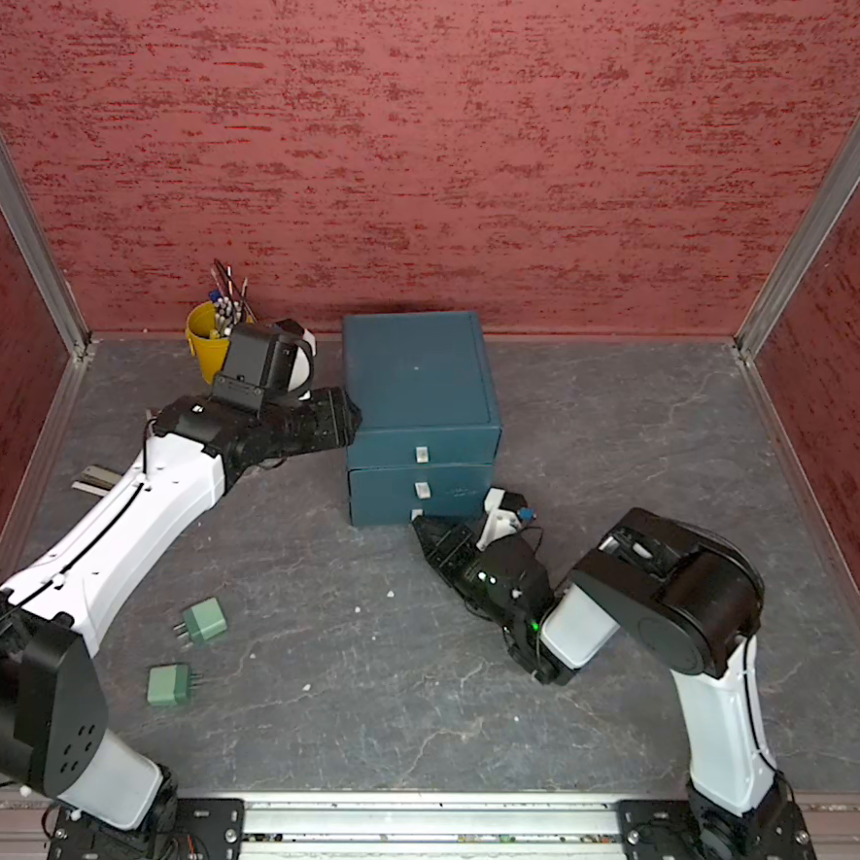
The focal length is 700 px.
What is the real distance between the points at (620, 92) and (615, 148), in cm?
8.0
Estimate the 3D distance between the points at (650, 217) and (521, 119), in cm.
27.7
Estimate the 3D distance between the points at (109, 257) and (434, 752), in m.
0.88
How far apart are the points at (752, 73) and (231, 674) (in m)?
1.01
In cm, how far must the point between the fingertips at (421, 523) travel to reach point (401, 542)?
4.4
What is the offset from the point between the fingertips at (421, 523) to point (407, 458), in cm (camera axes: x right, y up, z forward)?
-2.3, 9.8, -11.1
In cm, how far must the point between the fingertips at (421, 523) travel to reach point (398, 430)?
19.1
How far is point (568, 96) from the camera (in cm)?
92.8
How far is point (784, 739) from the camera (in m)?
0.82
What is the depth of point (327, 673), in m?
0.87
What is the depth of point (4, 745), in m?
0.45
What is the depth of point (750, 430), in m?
1.13
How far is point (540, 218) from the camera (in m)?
1.08
